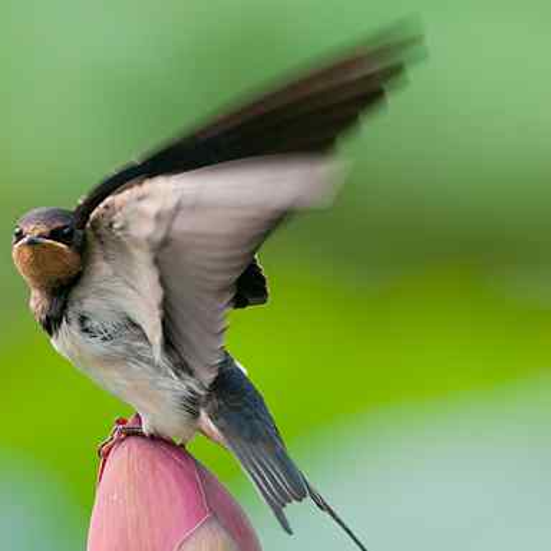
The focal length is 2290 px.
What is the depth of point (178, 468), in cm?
58.5
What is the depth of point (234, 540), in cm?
57.0
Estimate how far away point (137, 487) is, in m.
0.580
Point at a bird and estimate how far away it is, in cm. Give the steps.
Location: (201, 258)
Opposite edges: (102, 448), (386, 30)
Size in pixels = sqrt((386 - 102)^2 + (448 - 30)^2) = 505 px
Real size ≈ 13.0 cm
Depth = focal length * real size / size in pixels = 2290 * 13.0 / 505 = 59.0 cm
